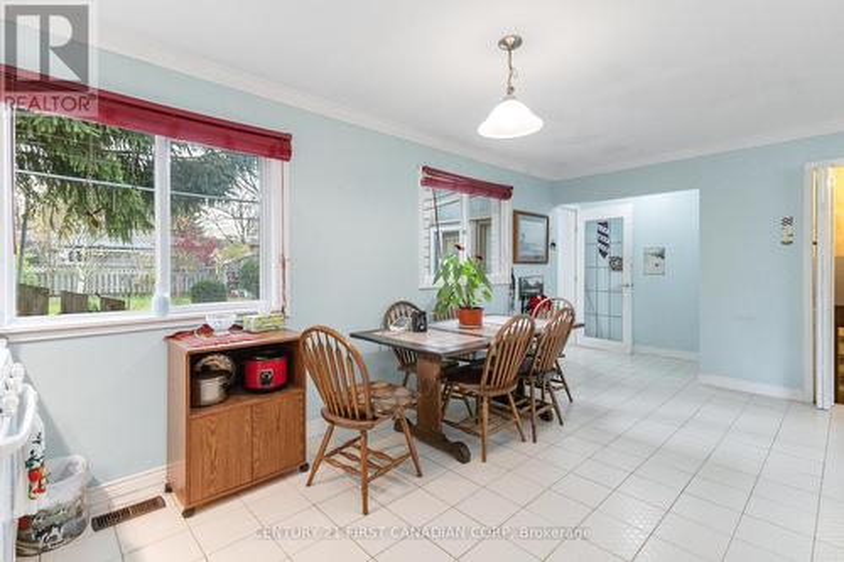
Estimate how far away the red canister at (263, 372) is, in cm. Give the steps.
Edge pixels: (243, 372), (288, 372)
Real size ~ 25.6 cm
Size in the image = 288 - 243 = 45 px
Focal length ~ 400 px
Depth = focal length * real size / size in the image = 400 * 25.6 / 45 = 227.6 cm
